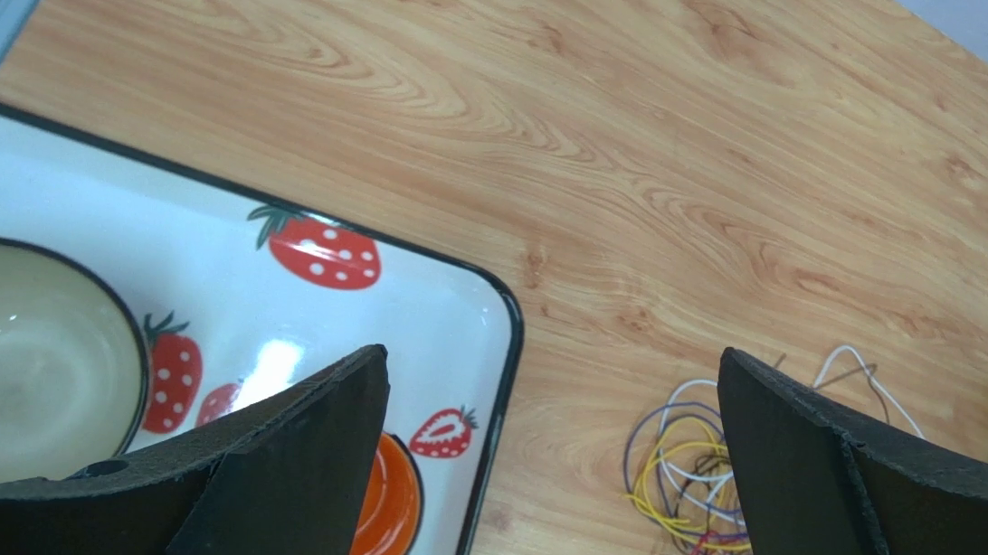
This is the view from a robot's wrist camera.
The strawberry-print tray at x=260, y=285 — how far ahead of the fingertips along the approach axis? 0.140 m.
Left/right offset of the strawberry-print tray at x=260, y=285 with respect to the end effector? 0.175 m left.
